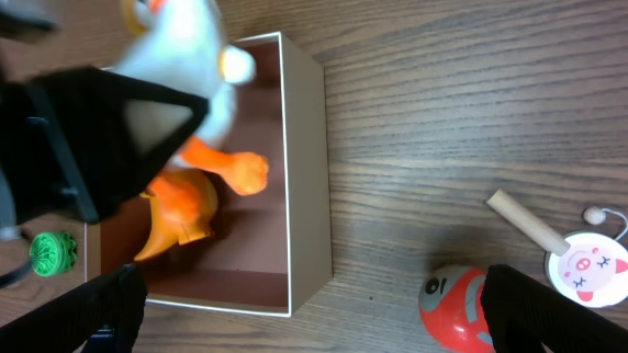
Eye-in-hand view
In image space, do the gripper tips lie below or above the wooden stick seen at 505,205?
below
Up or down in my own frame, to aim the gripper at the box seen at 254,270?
down
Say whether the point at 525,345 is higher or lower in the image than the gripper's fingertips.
lower
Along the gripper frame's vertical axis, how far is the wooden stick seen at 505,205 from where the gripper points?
down: 2.7 inches
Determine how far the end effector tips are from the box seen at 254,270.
10.3 inches
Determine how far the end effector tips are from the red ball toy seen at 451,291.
6.8 inches
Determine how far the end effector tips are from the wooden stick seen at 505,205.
8.4 inches
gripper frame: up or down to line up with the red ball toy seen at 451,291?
down
